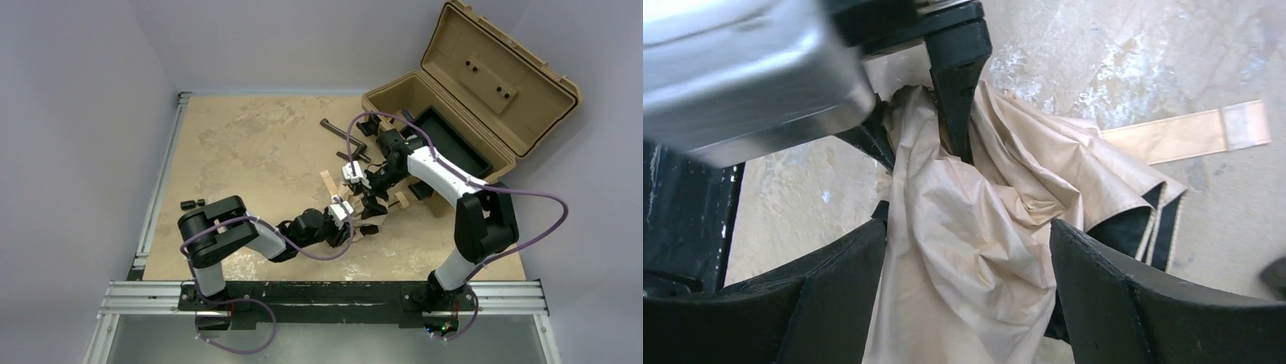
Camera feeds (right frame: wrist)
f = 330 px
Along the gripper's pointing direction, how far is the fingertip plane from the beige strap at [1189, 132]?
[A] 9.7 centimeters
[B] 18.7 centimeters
A

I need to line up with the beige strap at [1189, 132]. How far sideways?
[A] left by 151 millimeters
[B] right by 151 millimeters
B

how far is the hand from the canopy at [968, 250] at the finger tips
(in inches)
0.2 inches

